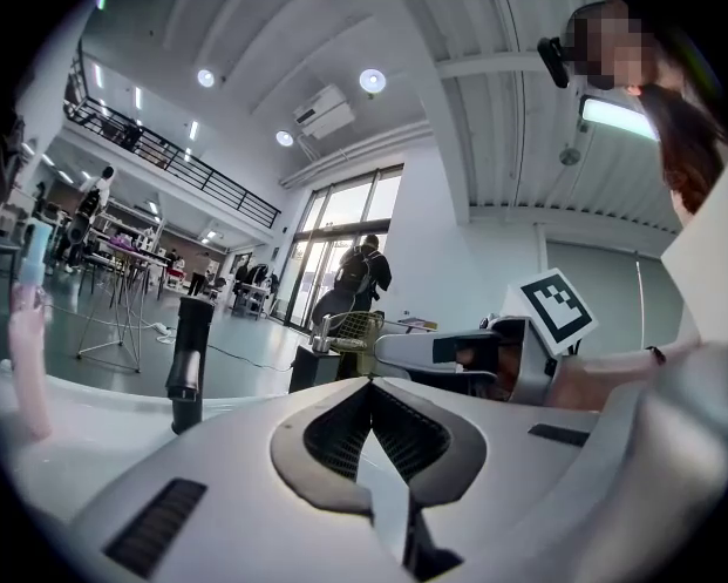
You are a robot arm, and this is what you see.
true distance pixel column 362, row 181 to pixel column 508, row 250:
387.9 cm
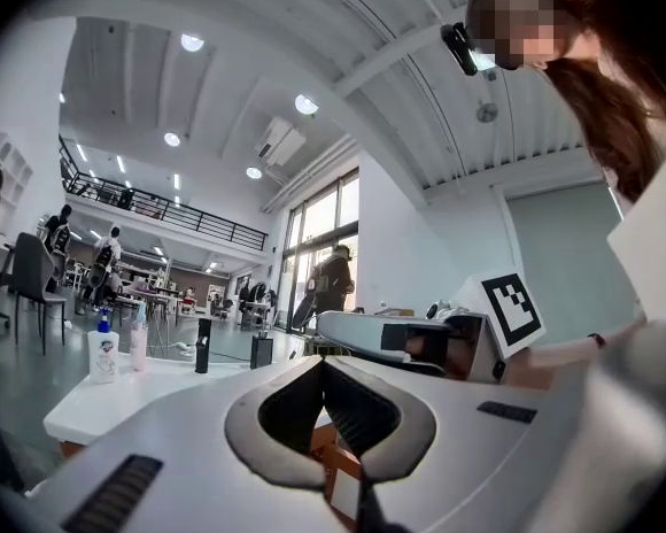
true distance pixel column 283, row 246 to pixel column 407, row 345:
609.5 cm
